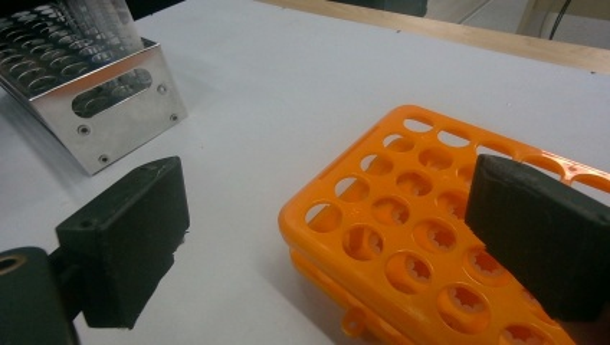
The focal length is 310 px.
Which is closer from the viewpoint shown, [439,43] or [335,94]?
[335,94]

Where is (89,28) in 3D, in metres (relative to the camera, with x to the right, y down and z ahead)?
(-0.201, -0.136, 0.291)

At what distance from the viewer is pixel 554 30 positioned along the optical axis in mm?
1184

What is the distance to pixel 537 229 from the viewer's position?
0.07m

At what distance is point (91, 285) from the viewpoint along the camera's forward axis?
6.2 cm

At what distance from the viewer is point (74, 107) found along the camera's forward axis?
9.36 inches

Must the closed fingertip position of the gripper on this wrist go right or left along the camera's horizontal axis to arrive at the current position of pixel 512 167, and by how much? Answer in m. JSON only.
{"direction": "right", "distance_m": 0.042}

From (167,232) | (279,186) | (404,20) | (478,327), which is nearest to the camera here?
(167,232)

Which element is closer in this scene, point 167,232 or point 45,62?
point 167,232

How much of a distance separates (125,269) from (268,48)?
375 mm

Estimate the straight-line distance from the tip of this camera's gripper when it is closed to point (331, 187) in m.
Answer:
0.05

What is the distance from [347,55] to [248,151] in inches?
7.22

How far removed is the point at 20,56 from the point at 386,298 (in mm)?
340

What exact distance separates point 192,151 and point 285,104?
0.326ft

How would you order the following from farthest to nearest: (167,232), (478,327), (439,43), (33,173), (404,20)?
1. (404,20)
2. (439,43)
3. (33,173)
4. (478,327)
5. (167,232)

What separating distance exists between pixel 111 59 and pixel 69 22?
131 mm

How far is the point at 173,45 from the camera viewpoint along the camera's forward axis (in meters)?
0.43

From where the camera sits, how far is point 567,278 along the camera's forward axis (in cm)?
6.1

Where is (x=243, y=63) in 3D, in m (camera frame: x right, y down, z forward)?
(-0.073, -0.130, 0.373)

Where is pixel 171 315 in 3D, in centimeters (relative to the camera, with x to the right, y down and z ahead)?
(-7.4, 8.0, 17.3)

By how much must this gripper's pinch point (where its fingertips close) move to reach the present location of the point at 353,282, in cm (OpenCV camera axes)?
(1.1, 3.9, 1.6)

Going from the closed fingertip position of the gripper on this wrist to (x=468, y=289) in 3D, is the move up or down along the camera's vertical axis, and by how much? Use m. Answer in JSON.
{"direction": "down", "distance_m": 0.039}

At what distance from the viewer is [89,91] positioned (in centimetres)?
24.5

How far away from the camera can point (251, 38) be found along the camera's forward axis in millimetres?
424

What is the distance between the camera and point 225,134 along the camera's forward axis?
0.28 metres

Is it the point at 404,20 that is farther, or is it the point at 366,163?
the point at 404,20

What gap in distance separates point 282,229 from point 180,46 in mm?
375
